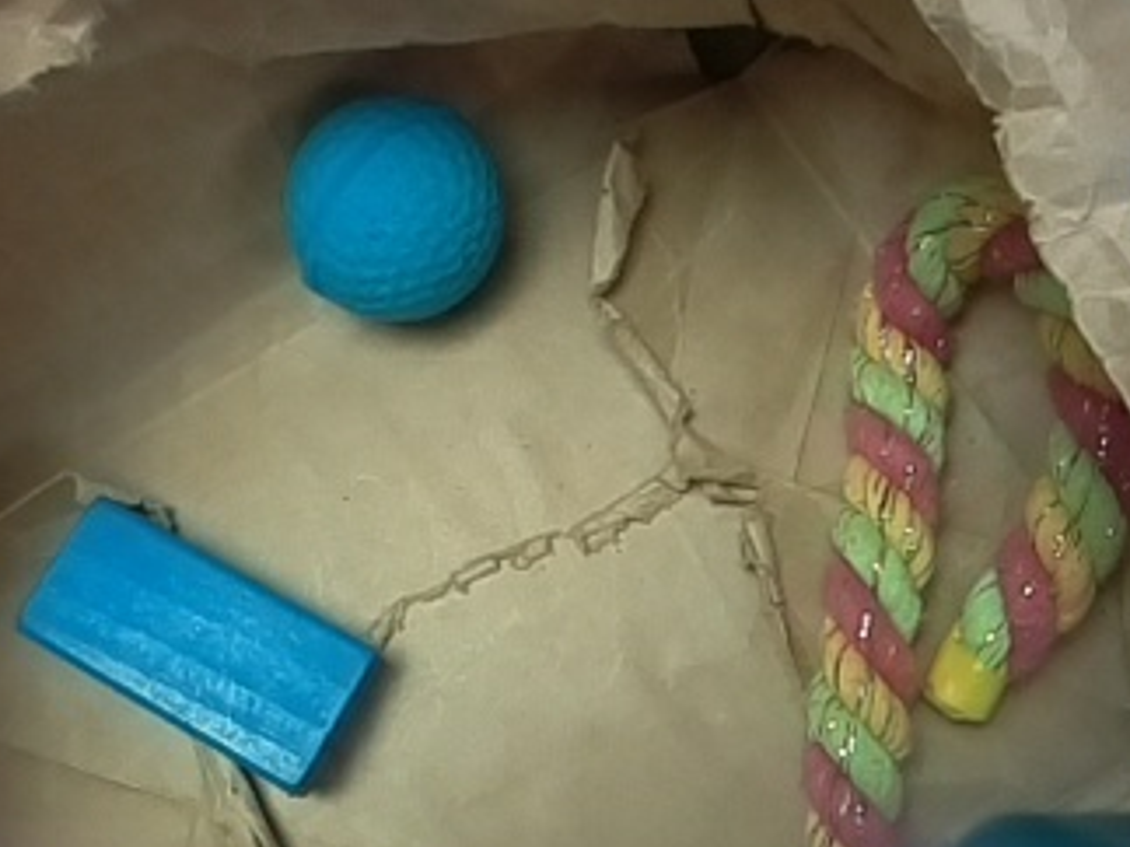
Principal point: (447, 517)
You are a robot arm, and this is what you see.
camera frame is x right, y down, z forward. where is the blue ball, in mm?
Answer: (-8, -54, 202)
